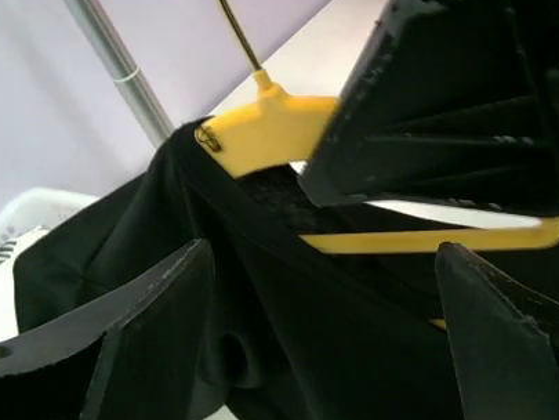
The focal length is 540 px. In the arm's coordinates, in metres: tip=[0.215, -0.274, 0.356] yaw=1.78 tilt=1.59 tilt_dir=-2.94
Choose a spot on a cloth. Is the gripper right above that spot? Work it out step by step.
Cloth: pixel (326, 357)
Where the gripper would land: (389, 370)
Offset right in the picture ≈ -0.024 m
Offset up in the picture ≈ 0.007 m
Picture right, in the arm's axes = (cos(yaw), sin(yaw)) = (cos(1.78), sin(1.78)) = (-0.208, 0.978)
Picture up, in the arm's axes = (-sin(yaw), cos(yaw)) = (-0.978, -0.208)
Move = offset right * picture right + offset up * picture up = -0.024 * (-0.208, 0.978) + 0.007 * (-0.978, -0.208) = (-0.002, -0.025) m
New position = tip + move = (0.215, -0.274) + (-0.002, -0.025) = (0.213, -0.299) m
Length of the move = sqrt((-0.002)^2 + (-0.025)^2) = 0.025 m
Lined up (within 0.02 m)? 0.025 >= 0.02, so no
